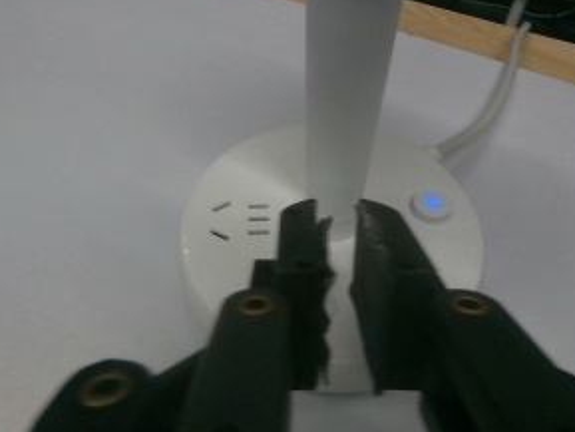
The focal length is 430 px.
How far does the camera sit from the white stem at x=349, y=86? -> 11 centimeters
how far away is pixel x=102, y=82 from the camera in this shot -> 27 centimeters
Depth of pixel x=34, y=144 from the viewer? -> 23 centimeters
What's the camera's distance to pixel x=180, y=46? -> 30 centimeters
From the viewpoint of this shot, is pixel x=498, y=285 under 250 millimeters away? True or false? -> true
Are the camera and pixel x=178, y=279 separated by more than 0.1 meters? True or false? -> true
